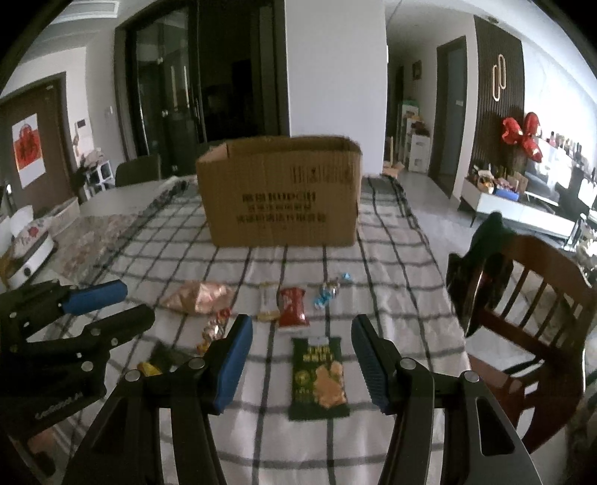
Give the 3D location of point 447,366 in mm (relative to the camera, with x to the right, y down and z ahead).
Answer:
(152, 114, 185)

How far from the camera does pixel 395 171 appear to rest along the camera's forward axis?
1.711 m

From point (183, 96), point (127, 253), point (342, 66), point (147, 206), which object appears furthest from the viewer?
point (183, 96)

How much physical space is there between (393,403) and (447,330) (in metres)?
0.212

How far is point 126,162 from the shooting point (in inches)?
31.76

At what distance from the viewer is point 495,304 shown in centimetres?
35.9

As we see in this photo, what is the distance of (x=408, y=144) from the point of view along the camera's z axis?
2.944 m

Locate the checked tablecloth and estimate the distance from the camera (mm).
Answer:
(392,261), 325 mm

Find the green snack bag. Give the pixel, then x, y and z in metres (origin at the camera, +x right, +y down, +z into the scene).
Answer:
[319, 377], at (0.016, 0.108, 0.187)

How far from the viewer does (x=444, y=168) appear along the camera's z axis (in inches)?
99.40

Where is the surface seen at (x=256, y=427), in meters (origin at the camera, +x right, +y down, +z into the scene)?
(-0.040, 0.148, 0.157)

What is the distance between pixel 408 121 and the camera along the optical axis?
289.6cm

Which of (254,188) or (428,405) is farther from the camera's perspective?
(254,188)

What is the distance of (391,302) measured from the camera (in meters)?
0.262

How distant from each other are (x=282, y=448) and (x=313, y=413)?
0.139 ft

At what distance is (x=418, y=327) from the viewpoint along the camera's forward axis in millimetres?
229

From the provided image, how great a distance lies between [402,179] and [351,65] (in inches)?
81.46

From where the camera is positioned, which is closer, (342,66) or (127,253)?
(127,253)

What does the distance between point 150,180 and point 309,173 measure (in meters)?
0.878
